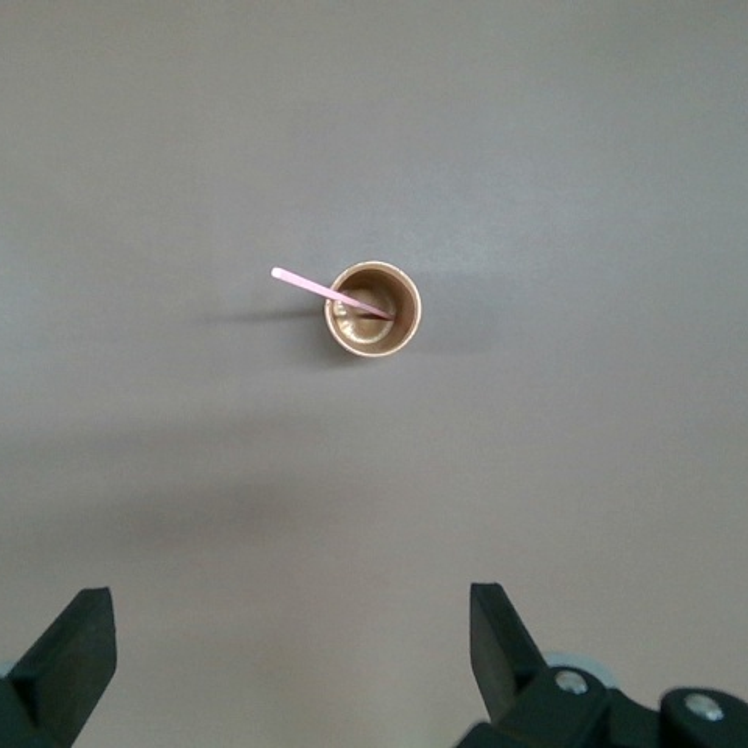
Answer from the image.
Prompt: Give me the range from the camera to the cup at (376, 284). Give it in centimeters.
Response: 58.0

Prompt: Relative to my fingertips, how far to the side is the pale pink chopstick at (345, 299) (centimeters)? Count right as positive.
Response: +2.5

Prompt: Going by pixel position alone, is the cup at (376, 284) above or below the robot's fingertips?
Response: above

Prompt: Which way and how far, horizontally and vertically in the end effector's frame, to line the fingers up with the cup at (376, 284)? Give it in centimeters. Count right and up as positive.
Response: (+5.7, +9.9)

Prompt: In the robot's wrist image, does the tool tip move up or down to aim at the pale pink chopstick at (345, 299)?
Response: up

